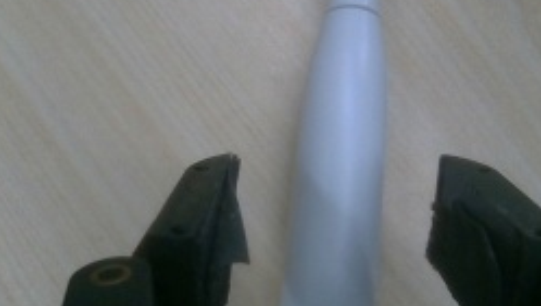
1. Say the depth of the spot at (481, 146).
14.4 cm
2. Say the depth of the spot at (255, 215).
14.2 cm
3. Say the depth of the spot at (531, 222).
7.0 cm
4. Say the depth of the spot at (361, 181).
13.0 cm
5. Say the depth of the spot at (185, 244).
6.9 cm
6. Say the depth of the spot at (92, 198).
14.4 cm
